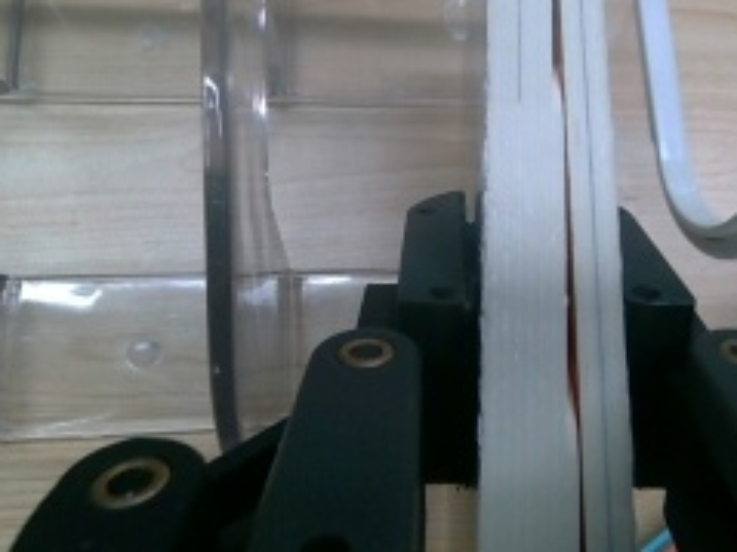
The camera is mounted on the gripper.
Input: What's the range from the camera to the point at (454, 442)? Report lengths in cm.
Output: ~8.2 cm.
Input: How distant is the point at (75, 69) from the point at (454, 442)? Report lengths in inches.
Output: ~7.5 in.
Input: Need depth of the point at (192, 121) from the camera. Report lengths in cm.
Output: ~21.8 cm.
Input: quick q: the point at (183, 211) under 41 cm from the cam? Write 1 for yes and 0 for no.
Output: 1
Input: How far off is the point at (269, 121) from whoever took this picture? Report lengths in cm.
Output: ~21.9 cm.
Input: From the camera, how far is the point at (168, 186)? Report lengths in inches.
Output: ~8.5 in.
